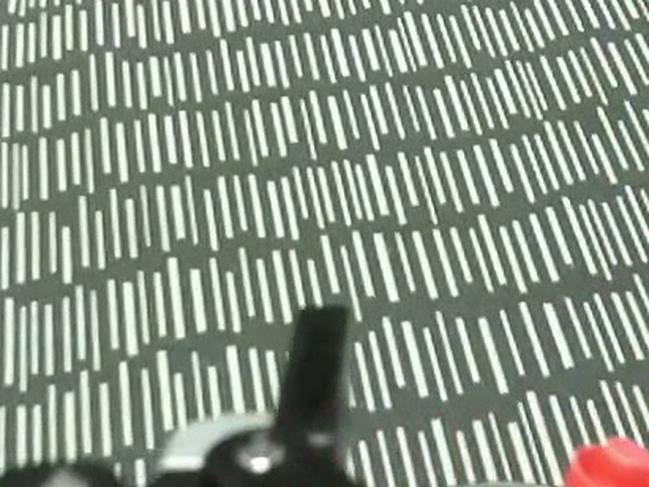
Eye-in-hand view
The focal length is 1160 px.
checking depth order, pixel (78, 448) or pixel (307, 354) nearer the camera? pixel (307, 354)
Tell me the distance from the camera to pixel (27, 100). Report lengths in meters. 0.435 m
Which would the camera see as farther away: pixel (2, 373) or pixel (322, 415)? pixel (2, 373)
Find the distance between pixel (139, 247) and the camera. Report lengths in meters. 0.389 m
i need the depth for pixel (487, 326)
Report lengths in meters. 0.360 m
